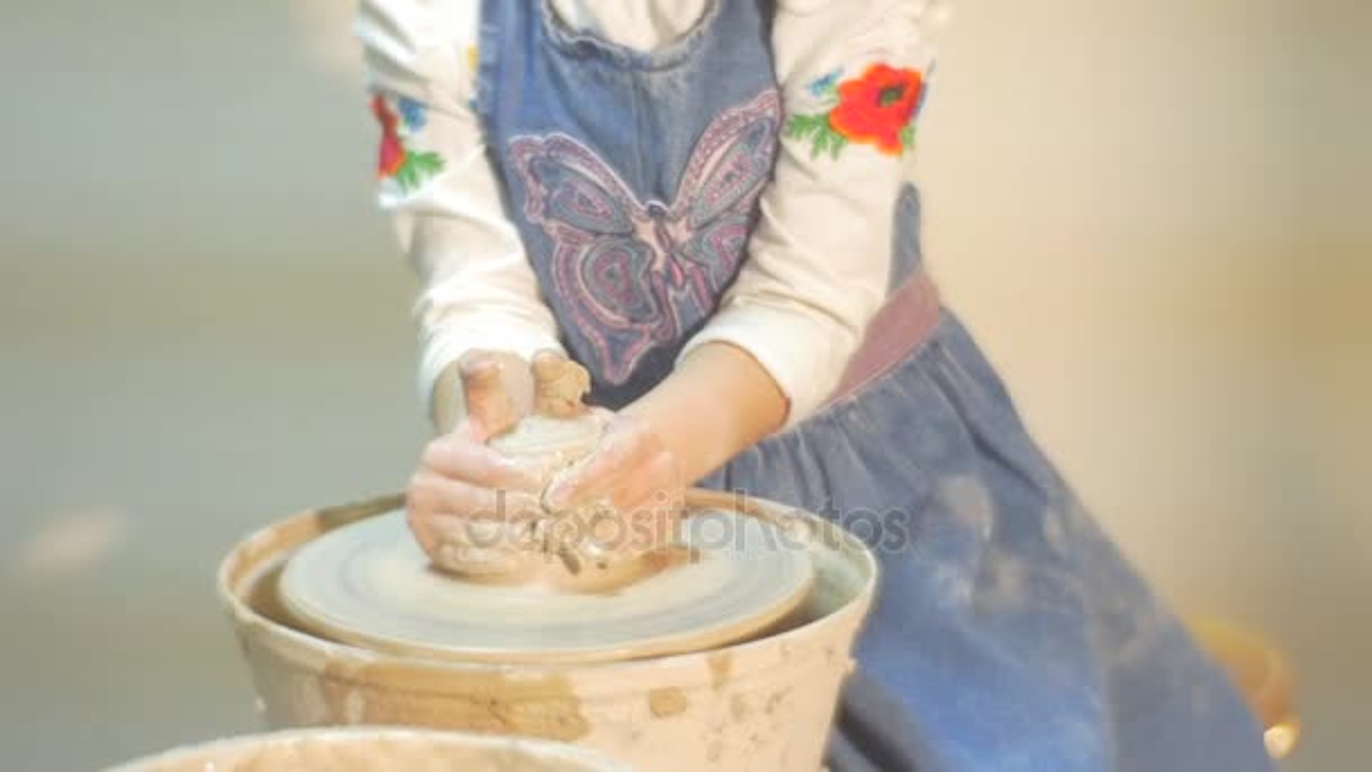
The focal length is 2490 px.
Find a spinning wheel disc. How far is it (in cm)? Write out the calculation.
Location: (547, 619)
Endpoints: (285, 601), (808, 588)
Size in the image = √((808 - 285)² + (601 - 588)²) = 523 px
Actual size ≈ 28.9 cm
Depth = focal length × actual size / size in the image = 2490 × 28.9 / 523 = 137.6 cm
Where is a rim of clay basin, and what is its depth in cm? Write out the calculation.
Location: (687, 662)
Endpoints: (222, 599), (867, 608)
Size in the image = √((867 - 222)² + (608 - 599)²) = 645 px
Actual size ≈ 33.9 cm
Depth = focal length × actual size / size in the image = 2490 × 33.9 / 645 = 130.9 cm
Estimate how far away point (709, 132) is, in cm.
176.7
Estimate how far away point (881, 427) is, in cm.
178.0
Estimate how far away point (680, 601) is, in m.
1.377
